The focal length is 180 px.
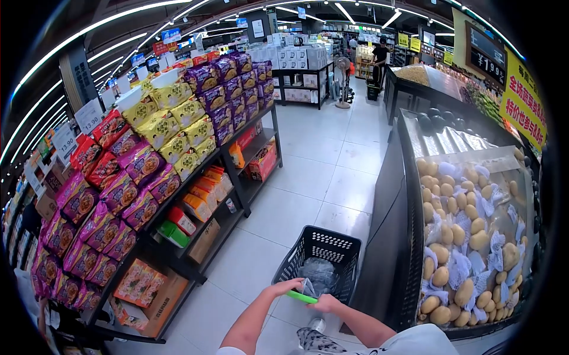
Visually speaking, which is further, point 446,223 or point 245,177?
point 245,177

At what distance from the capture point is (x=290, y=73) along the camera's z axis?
290.1 centimetres

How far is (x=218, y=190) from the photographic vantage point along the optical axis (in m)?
1.284

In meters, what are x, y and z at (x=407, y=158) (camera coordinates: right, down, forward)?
(0.768, -0.165, 0.844)

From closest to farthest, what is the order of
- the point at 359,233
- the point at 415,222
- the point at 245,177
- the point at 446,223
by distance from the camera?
the point at 446,223, the point at 415,222, the point at 359,233, the point at 245,177

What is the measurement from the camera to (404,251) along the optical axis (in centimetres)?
59.0

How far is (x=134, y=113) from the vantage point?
0.723 m

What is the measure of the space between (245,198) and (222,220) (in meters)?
0.319

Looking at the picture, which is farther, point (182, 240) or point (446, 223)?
point (182, 240)

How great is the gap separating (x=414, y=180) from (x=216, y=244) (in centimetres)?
149.8

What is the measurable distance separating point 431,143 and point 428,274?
2.799 feet

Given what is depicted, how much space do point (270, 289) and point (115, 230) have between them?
0.756m

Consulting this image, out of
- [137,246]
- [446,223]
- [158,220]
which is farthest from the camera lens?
[158,220]

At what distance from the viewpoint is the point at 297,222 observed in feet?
5.370

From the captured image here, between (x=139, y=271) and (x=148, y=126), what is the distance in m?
0.899

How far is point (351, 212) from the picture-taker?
1.711 metres

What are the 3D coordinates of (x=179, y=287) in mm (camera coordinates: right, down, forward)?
(-735, 771, 1107)

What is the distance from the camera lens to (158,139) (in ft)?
2.566

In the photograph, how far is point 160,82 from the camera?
2.503 feet

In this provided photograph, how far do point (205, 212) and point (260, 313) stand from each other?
3.074 feet

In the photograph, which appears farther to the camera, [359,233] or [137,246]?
[359,233]

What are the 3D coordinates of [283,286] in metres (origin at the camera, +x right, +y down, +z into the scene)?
(0.026, 0.303, 0.501)

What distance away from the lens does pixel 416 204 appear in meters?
0.628
